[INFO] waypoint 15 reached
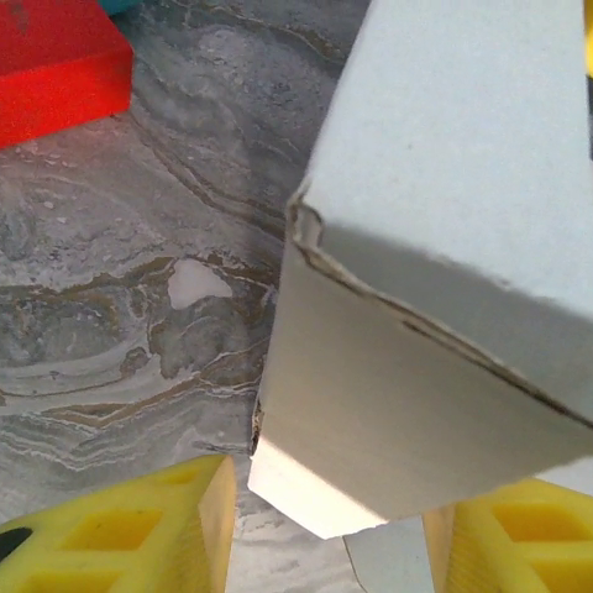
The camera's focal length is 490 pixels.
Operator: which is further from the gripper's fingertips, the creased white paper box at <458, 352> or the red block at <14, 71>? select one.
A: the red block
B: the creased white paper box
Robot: A
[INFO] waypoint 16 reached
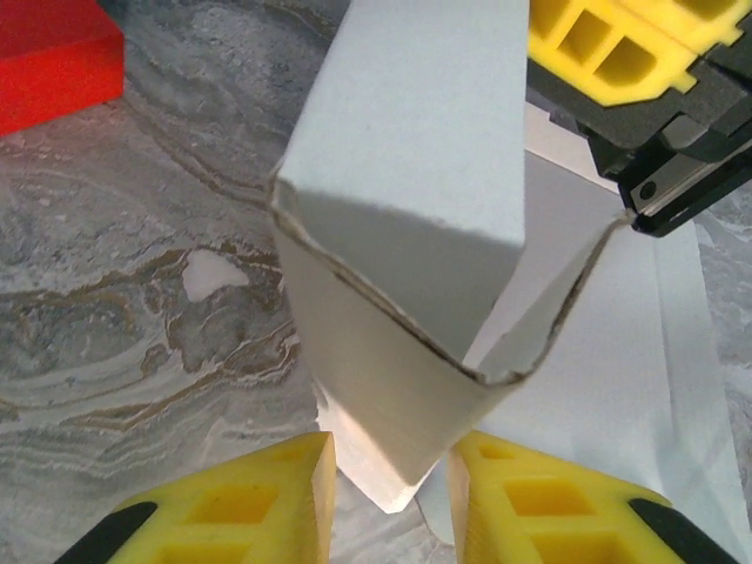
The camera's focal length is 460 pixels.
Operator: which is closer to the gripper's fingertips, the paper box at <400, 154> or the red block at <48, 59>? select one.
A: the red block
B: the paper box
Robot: B
